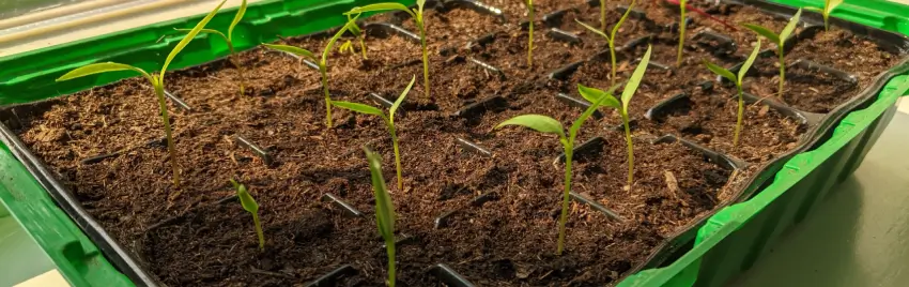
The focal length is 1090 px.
Tip to tip, the young leaf located at (101, 70) measures about 30 mm.
The length of the pale green stem located at (565, 198) is about 35 mm.
The straight-line distance between the young leaf located at (101, 70) and the pale green stem located at (565, 198) is 161 mm.
Relative to the camera, the pale green stem located at (565, 198) sits at a depth of 358 mm.
